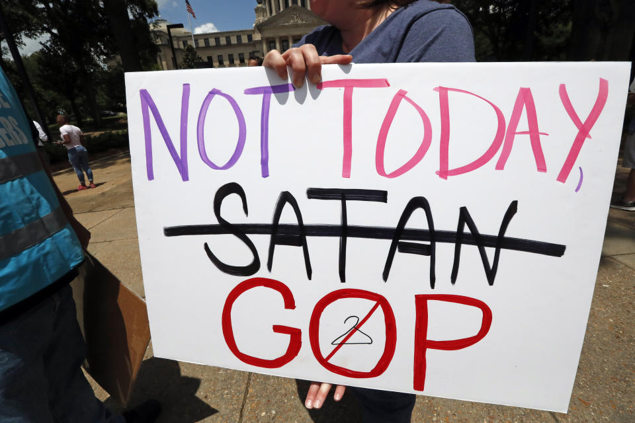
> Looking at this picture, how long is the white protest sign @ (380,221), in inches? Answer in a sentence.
Tip to tip, the white protest sign @ (380,221) measures about 27.2 inches.
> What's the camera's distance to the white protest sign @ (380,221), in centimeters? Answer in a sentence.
In camera coordinates, the white protest sign @ (380,221) has a depth of 55.5 centimeters.
